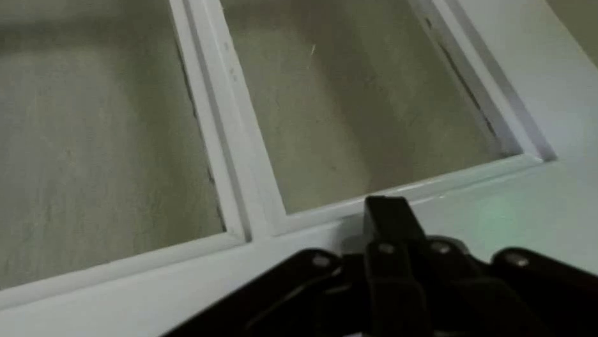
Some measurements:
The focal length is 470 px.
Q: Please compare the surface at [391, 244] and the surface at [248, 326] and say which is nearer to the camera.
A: the surface at [248, 326]
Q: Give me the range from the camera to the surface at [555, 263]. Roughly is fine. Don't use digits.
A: twelve centimetres
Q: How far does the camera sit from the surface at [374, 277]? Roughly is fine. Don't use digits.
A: eleven centimetres
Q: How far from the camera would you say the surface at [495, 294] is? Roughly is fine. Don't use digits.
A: ten centimetres
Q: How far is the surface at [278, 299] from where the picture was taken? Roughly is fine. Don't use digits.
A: ten centimetres
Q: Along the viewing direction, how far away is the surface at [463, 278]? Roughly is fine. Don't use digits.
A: eleven centimetres
